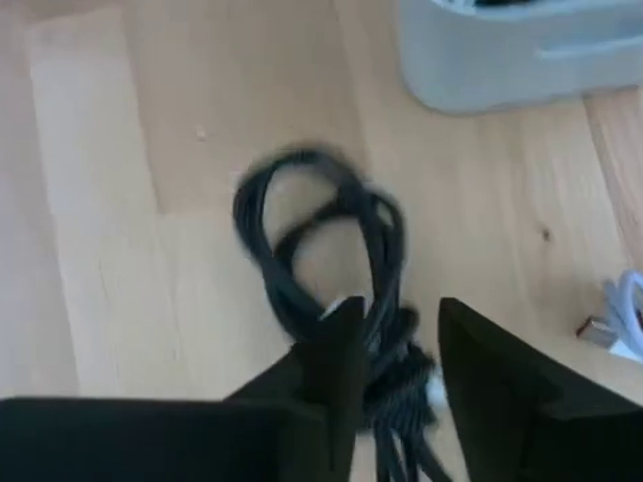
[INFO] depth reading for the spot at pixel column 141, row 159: 20.4 centimeters
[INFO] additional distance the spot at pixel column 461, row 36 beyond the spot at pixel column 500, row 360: 5.2 centimeters
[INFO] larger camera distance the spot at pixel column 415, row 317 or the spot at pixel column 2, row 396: the spot at pixel column 2, row 396
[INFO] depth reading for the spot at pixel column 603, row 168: 17.6 centimeters
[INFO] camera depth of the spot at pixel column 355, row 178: 17.0 centimeters
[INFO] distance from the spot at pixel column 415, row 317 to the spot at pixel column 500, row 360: 8.0 centimeters
